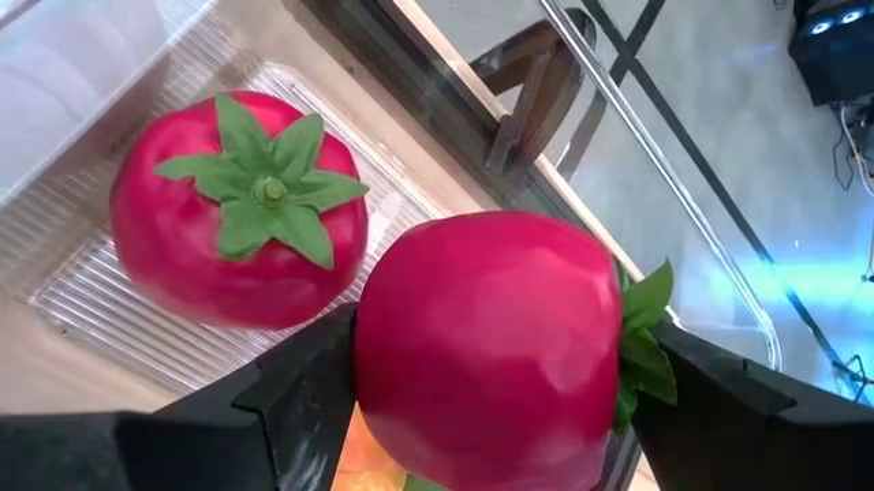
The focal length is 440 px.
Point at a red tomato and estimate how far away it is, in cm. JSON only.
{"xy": [486, 347], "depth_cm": 7.7}
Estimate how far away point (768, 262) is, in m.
2.276
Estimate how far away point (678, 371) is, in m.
0.079
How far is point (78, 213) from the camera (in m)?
0.136
